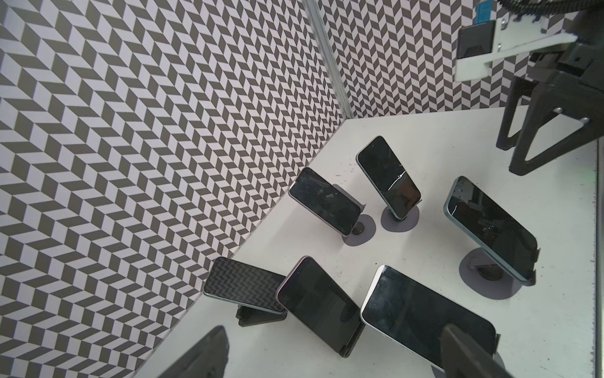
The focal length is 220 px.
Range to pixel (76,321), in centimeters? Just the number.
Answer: 49.3
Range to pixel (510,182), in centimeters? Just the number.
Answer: 40.4
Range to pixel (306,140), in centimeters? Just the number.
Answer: 86.1
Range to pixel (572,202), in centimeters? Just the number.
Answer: 32.4
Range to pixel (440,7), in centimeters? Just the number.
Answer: 58.4
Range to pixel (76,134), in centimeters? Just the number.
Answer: 47.5
